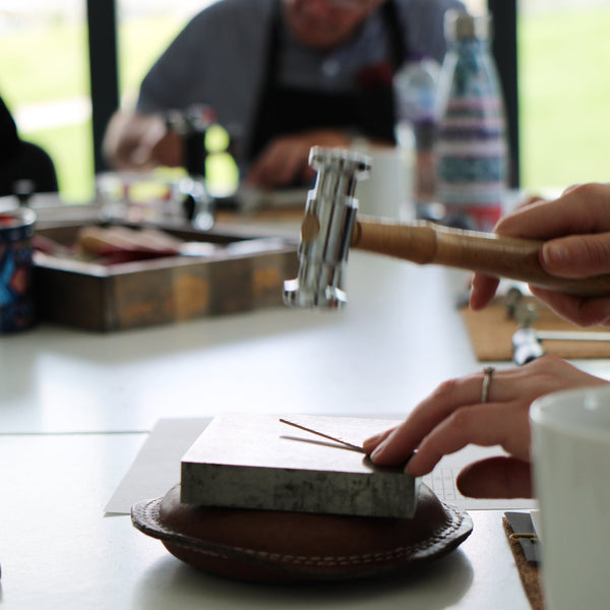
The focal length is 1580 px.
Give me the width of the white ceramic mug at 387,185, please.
0.08 meters
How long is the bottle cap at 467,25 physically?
0.05 meters
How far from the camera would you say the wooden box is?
1.43 meters
